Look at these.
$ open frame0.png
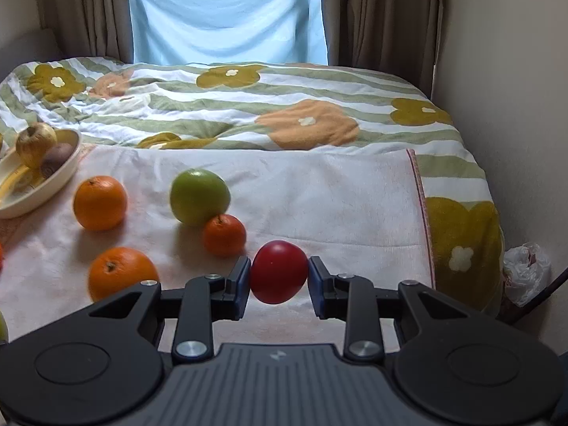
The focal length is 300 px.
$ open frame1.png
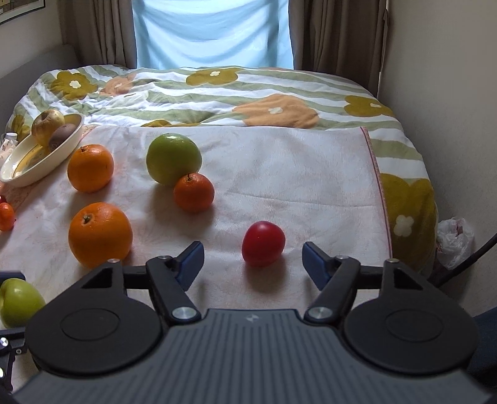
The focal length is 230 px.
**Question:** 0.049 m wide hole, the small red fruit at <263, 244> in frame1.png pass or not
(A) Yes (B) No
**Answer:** A

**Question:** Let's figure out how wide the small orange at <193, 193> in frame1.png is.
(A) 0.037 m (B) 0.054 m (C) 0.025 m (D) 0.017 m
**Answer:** A

